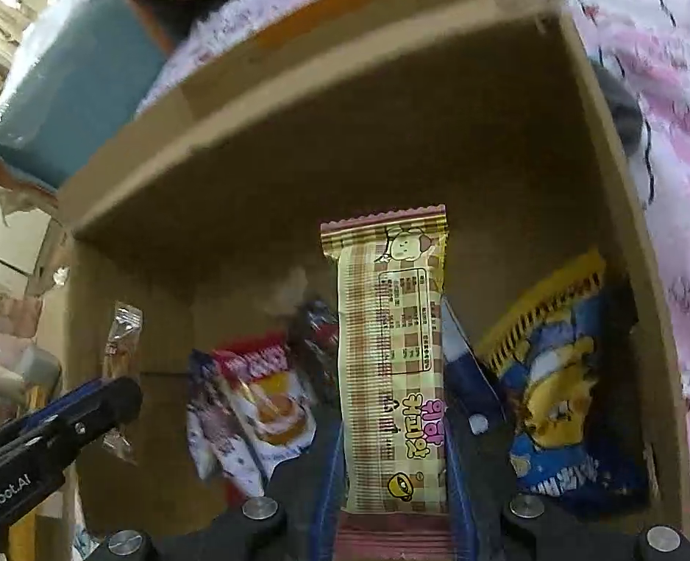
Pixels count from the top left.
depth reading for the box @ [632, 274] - 113 mm
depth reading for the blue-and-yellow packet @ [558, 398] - 153 mm
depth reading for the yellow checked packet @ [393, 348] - 119 mm
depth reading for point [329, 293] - 254 mm
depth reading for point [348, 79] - 154 mm
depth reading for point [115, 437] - 241 mm
